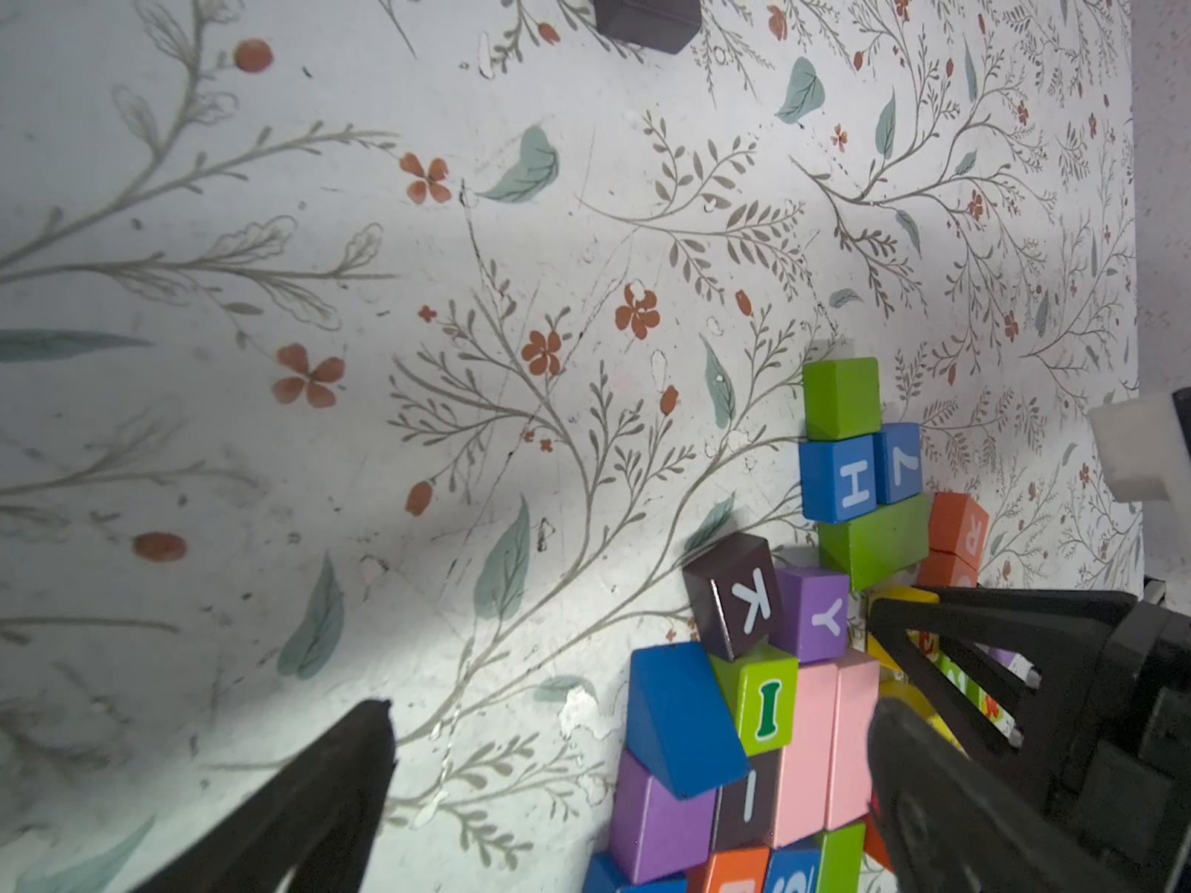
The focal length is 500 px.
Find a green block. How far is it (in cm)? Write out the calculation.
Pixel: (838, 382)
Endpoints: (839, 359), (845, 438)
Apparent span = √((845 − 839)² + (438 − 359)²) = 79 px
Physical span ≈ 3.0 cm
Depth = focal length × physical span / apparent span = 500 × 3.0 / 79 = 19.0 cm
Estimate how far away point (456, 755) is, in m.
0.137
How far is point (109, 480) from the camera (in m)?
0.100
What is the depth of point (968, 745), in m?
0.191
